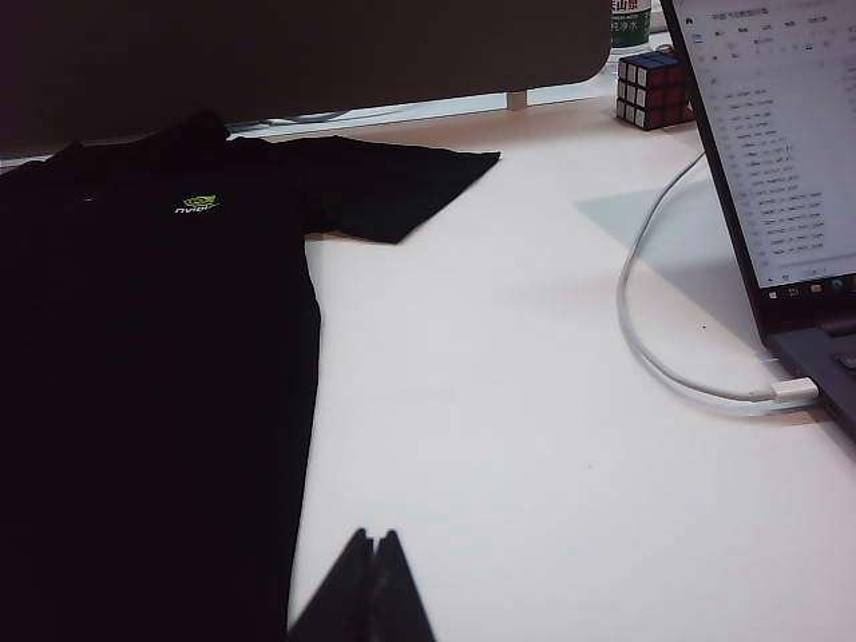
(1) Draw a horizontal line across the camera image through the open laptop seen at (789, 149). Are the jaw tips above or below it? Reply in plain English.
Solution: The jaw tips appear below the open laptop seen at (789, 149) in the camera image.
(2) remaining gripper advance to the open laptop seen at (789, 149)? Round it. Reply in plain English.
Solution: Counting only the direction the gripper points, the open laptop seen at (789, 149) is ahead of the jaw tips by 24 cm.
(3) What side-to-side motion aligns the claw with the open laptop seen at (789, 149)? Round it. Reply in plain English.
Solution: The horizontal offset in the image from the tool tip to the open laptop seen at (789, 149) is 18 cm to the right.
